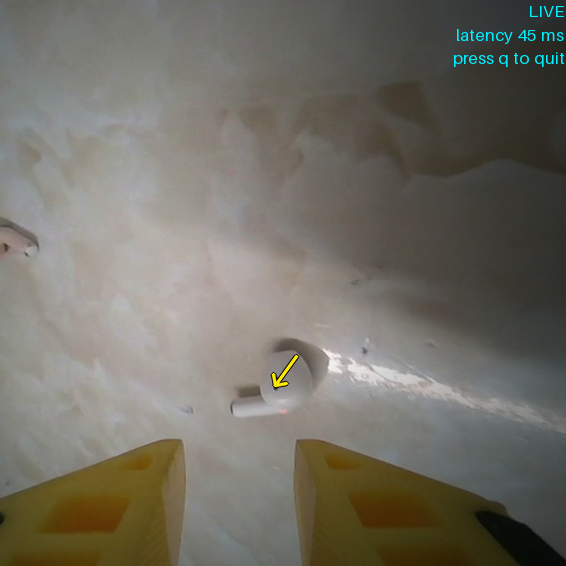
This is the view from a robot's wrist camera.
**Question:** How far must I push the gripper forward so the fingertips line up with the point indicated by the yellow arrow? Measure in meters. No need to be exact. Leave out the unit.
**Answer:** 0.04

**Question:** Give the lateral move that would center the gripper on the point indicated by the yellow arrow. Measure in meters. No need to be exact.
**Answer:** right 0.01

